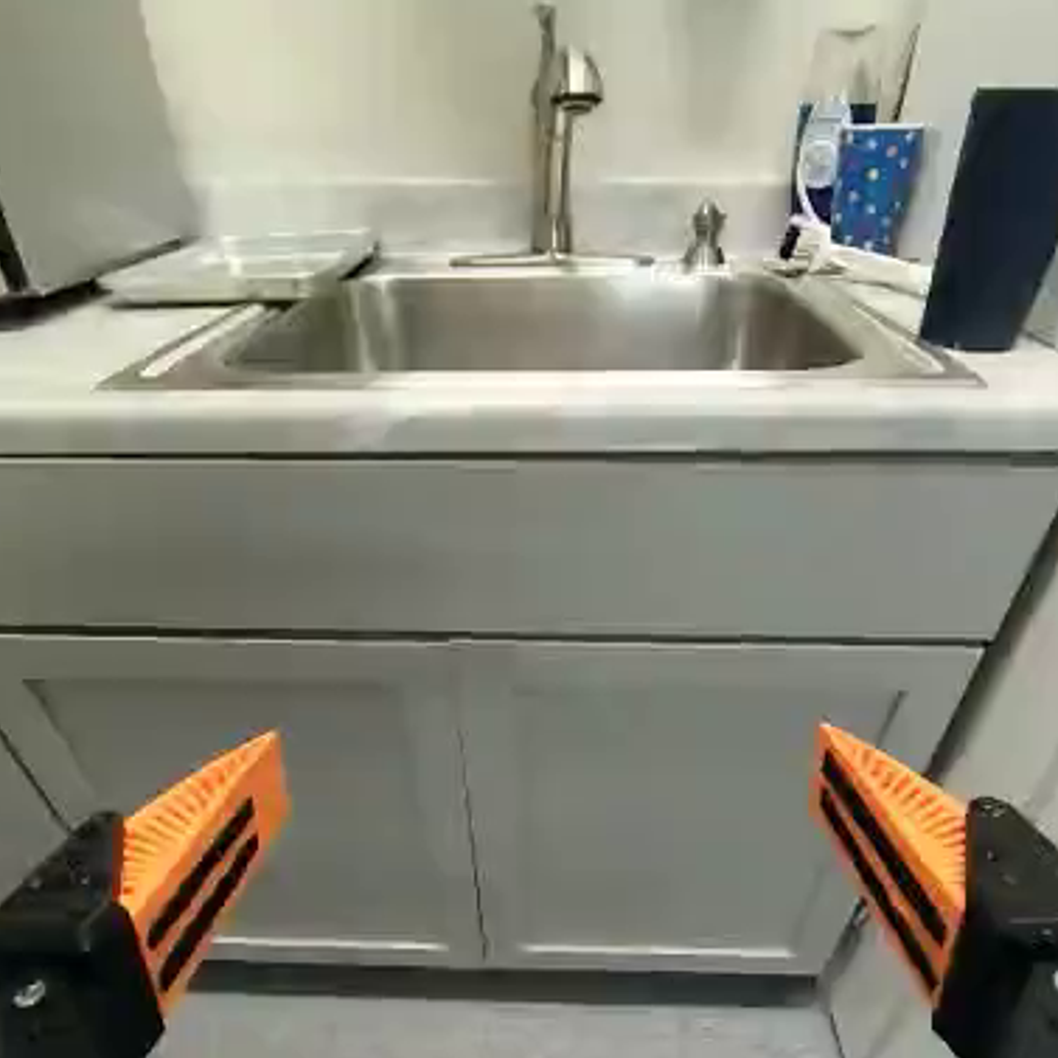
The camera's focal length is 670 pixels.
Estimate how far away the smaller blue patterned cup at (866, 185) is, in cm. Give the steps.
Actual size ≈ 8.4 cm
Edges: (838, 181), (913, 192)
Size in pixels = √((913 - 838)² + (192 - 181)²) = 76 px
Distance = focal length · actual size / size in pixels = 670 · 8.4 / 76 = 74.1 cm
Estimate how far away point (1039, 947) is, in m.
0.107
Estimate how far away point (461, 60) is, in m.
0.833
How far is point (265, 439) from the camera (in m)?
0.467
